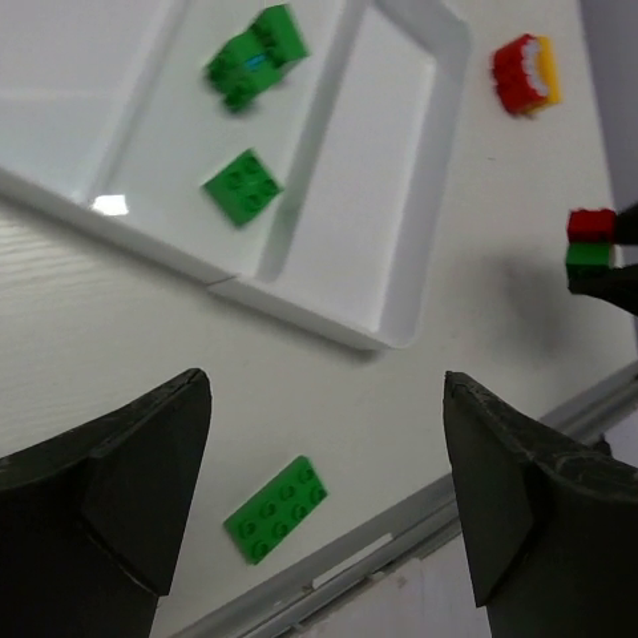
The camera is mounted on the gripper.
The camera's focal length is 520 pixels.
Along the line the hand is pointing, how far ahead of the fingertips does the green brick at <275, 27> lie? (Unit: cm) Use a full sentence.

Along where the gripper points, the separation between its tips and the green brick at <275, 27> is 24.7 centimetres.

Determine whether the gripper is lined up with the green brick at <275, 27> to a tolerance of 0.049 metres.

Yep.

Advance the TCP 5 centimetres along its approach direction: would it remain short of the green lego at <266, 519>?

Nope.

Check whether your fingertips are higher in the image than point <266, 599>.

Yep.

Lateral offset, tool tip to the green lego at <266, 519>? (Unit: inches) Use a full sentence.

For the fingers to line up with the green lego at <266, 519>, the hand should shift 1.6 inches to the left.

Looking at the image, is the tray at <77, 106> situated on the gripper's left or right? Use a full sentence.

The tray at <77, 106> lies to the gripper's left.

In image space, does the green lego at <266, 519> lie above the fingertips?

Nope.

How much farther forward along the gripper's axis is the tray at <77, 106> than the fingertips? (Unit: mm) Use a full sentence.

Only counting the approach direction, the tray at <77, 106> is forward of the fingertip plane by 174 millimetres.

